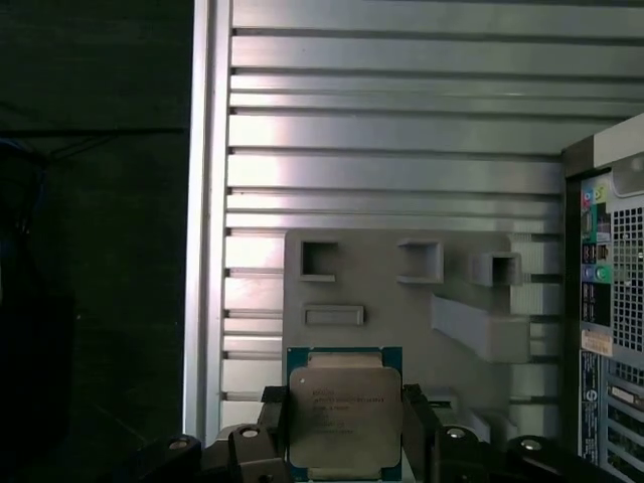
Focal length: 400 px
**Question:** Which has the larger distance to the camera, the cpu at column 344, row 419 or the slatted worktop at column 381, row 130?
**Answer:** The slatted worktop

**Question:** From where the camera sits, does the grey fixture at column 403, row 322 lie nearer than the spot at column 67, row 213? Write 1 for yes and 0 for no.
**Answer:** 1

**Question:** how much deeper in the frame is the spot at column 102, row 145 than the spot at column 225, row 37
**Answer:** 33.5 inches

**Question:** Tell me if the spot at column 561, row 332 is nearer to the camera than 10 inches. Write 1 for yes and 0 for no.
**Answer:** 0

